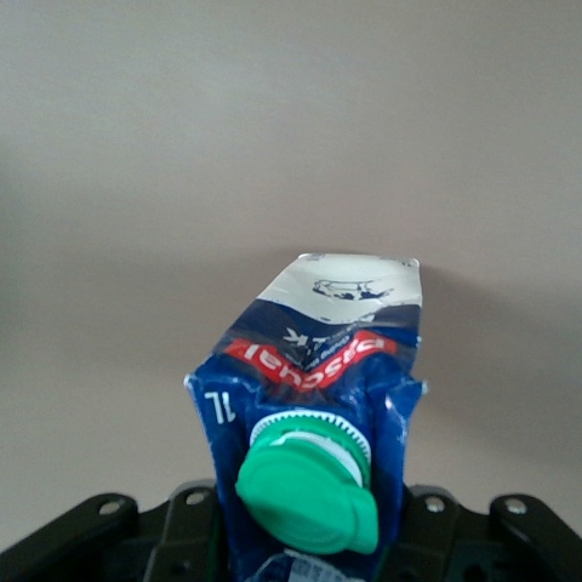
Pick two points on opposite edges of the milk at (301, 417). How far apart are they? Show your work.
Actual size ≈ 5.4 cm
Edge pixels: (199, 417), (410, 417)
Size in pixels = 410 − 199 = 211 px
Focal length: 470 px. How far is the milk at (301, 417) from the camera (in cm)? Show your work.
Distance = focal length × actual size / size in pixels = 470 × 5.4 / 211 = 12.0 cm
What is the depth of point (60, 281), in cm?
36.9
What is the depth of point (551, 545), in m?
0.093
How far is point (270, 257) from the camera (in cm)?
34.3
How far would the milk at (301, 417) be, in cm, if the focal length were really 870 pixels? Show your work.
Distance = focal length × actual size / size in pixels = 870 × 5.4 / 211 = 22.3 cm
